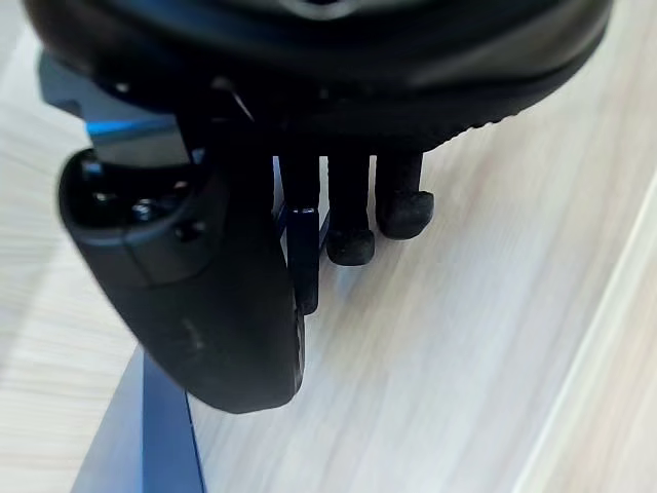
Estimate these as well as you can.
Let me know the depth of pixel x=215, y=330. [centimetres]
Estimated at 6.5 cm.
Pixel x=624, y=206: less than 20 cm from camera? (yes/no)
Yes.
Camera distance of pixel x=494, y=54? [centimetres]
That's 4.6 cm.
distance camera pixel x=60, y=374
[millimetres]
Estimated at 336 mm.
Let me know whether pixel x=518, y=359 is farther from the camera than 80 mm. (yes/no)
Yes.
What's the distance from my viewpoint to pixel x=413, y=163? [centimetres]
Close to 10.7 cm.
